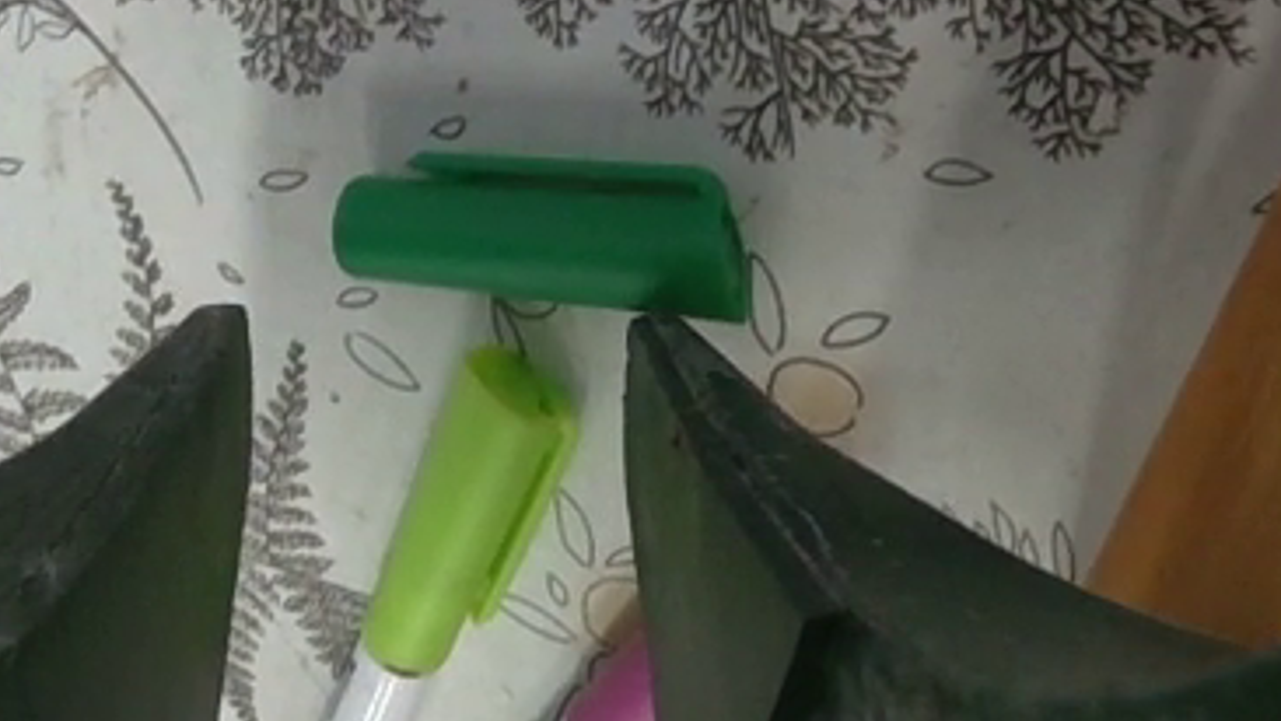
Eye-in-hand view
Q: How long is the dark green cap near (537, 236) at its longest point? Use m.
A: 0.042 m
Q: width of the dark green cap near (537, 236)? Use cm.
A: 1.4 cm
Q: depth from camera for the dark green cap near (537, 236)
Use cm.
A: 14.9 cm
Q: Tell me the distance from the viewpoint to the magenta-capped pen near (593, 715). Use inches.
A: 6.7 in
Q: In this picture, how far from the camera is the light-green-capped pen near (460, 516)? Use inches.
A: 6.4 in
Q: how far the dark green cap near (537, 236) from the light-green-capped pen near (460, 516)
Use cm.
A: 3.5 cm
